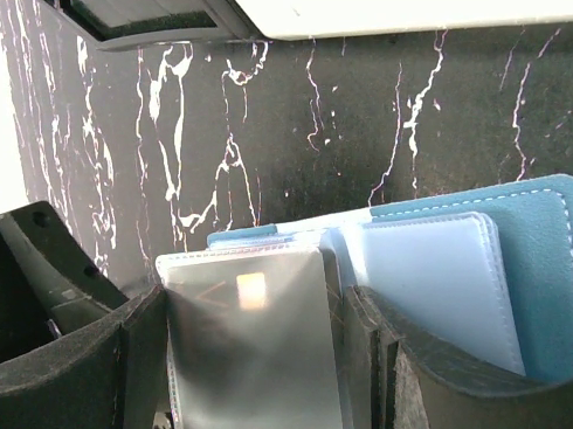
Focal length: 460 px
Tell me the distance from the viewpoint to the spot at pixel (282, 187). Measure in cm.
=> Maybe 17.5 cm.
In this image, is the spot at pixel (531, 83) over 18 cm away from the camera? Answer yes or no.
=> no
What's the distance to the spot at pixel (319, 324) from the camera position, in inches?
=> Roughly 5.5 in.
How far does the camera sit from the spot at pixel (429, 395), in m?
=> Roughly 0.066 m.
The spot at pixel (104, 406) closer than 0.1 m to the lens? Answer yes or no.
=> yes
